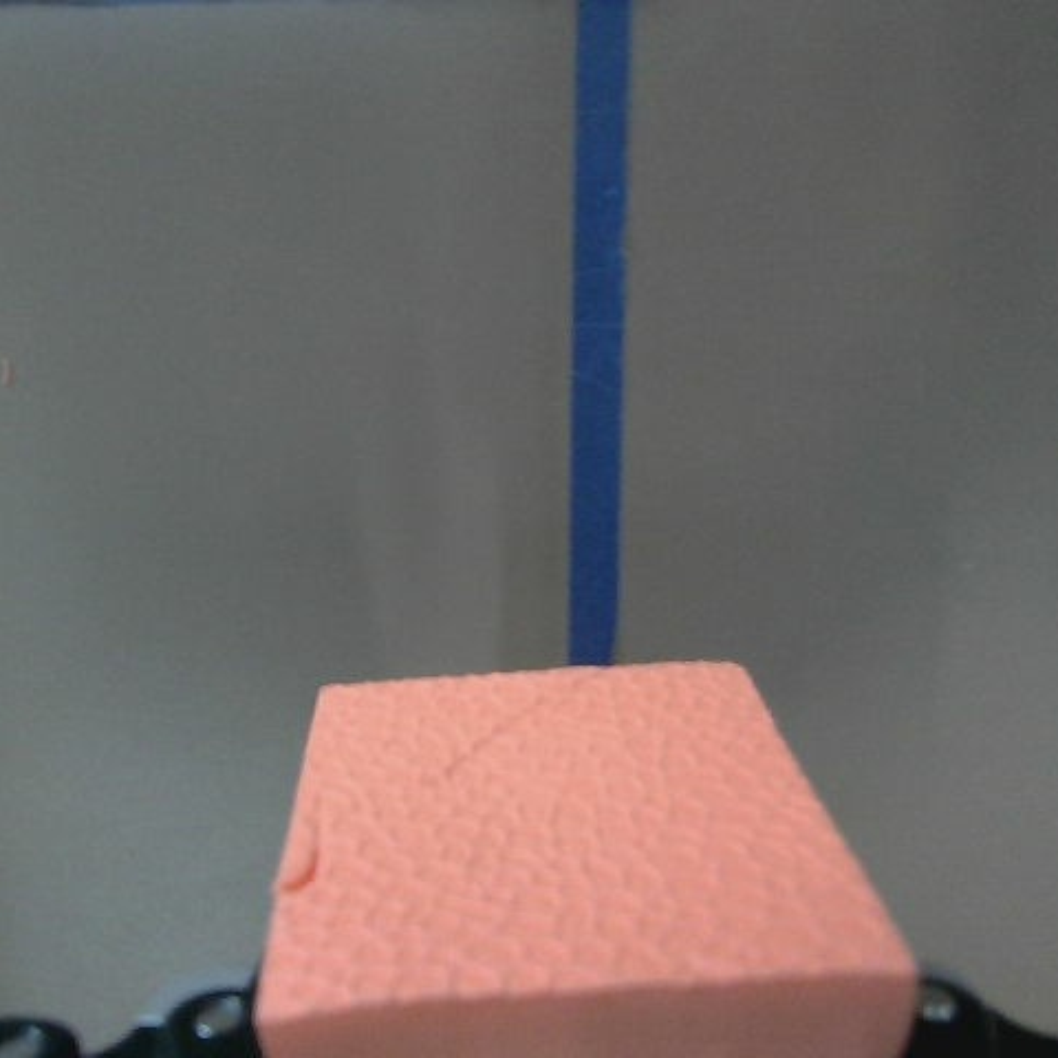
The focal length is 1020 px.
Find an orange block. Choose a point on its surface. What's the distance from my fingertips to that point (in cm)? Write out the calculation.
Where the fingertips would meet: pixel (537, 901), depth ≈ 16.0 cm
Orange block: pixel (567, 860), depth ≈ 10.6 cm
Forward = object depth − fingertip depth = 10.6 − 16.0 = -5.4 cm
Right of the fingertips ≈ -0.1 cm
Down from the fingertips ≈ -2.4 cm
Straight-line distance = √(forward² + right² + down²) = √((-5.4)² + (-0.1)² + (-2.4)²) = 5.9 cm
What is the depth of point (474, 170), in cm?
19.4
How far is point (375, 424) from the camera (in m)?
0.204
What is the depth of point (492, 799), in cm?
11.7
